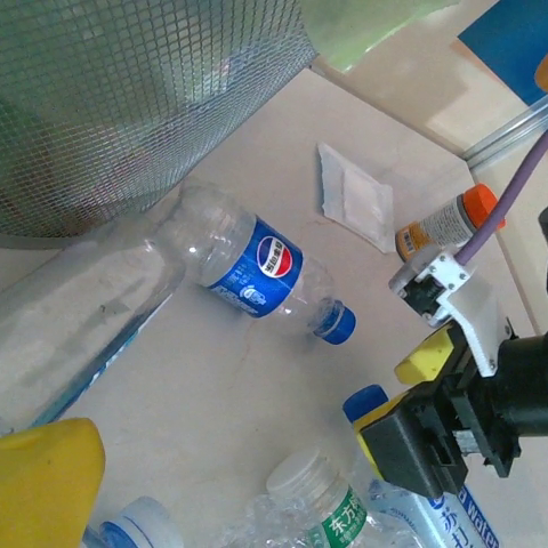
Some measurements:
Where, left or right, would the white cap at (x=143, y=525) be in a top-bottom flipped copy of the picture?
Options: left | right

left

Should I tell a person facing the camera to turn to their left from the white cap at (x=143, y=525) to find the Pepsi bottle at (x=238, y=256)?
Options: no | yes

yes

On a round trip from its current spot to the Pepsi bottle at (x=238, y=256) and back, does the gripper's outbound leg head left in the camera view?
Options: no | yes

yes

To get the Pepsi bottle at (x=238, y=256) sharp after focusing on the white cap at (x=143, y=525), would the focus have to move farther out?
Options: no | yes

yes

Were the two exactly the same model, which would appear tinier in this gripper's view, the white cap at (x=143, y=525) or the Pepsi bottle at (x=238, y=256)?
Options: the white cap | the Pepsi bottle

the Pepsi bottle

